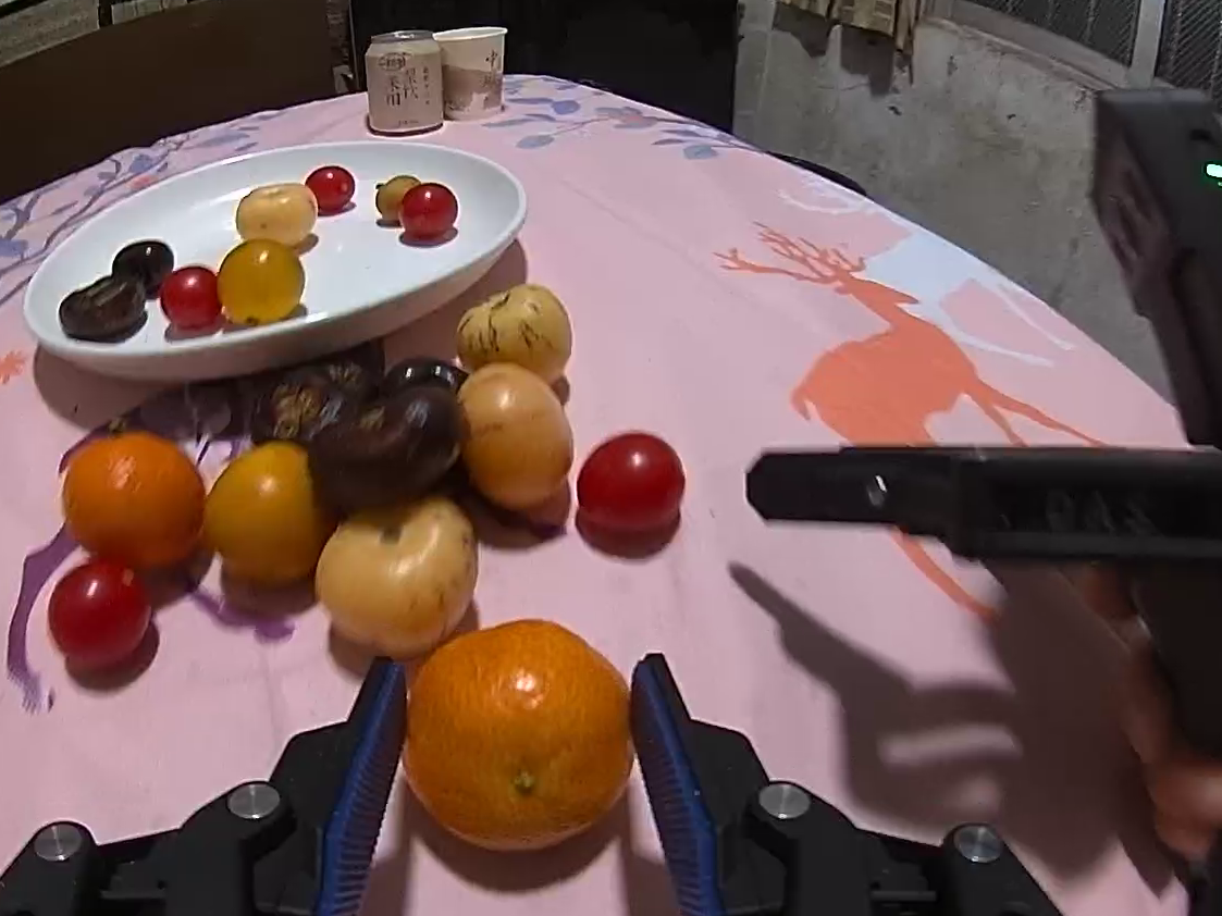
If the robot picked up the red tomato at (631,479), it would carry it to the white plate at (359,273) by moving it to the left in the frame.
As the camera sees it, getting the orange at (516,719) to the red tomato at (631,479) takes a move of 1.3 in to the right, 1.8 in up and 2.7 in forward.
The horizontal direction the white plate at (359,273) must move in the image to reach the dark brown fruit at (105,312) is left.
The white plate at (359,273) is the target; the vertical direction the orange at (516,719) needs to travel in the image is up.
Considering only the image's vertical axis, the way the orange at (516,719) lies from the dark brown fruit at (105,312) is down.
